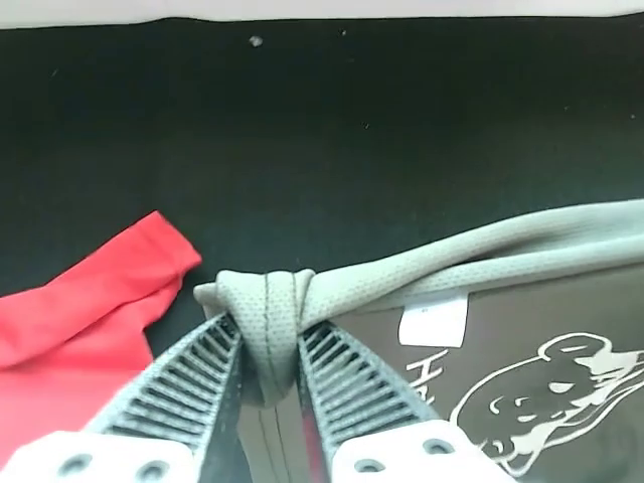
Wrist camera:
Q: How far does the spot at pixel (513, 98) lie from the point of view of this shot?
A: Approx. 37.1 cm
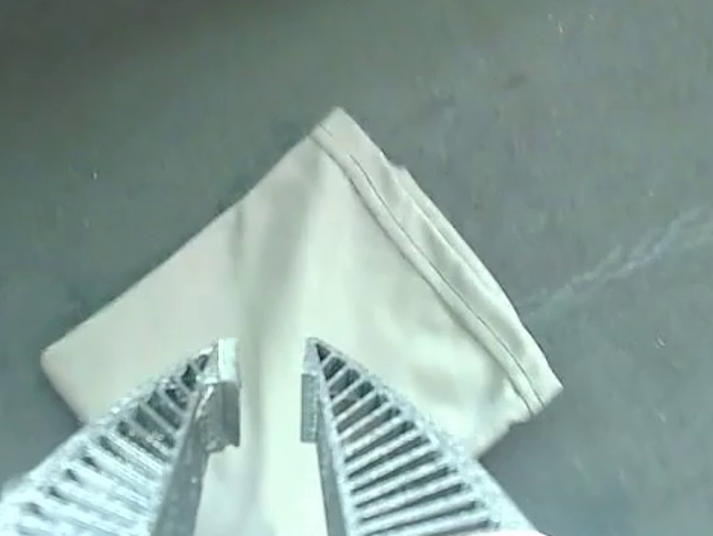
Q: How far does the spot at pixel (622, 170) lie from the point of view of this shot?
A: Approx. 36.3 cm
